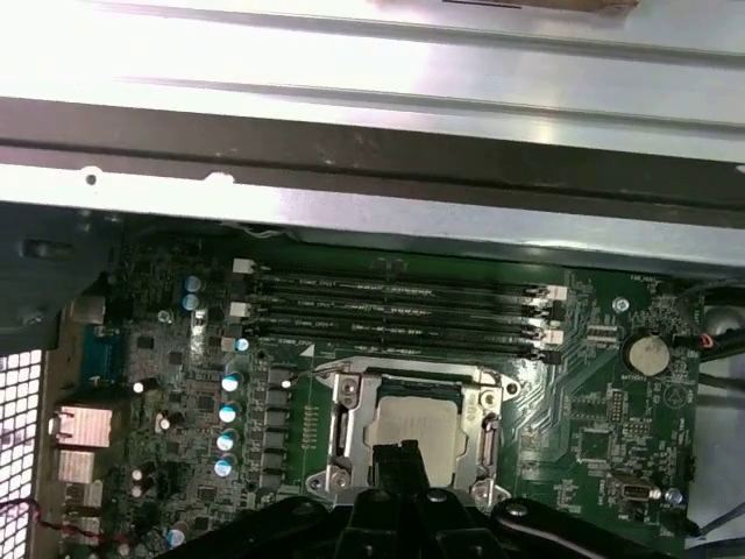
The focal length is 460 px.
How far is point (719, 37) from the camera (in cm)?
25.8
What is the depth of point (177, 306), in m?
0.230
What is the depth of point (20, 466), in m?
0.185
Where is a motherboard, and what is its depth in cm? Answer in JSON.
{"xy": [252, 363], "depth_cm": 23.0}
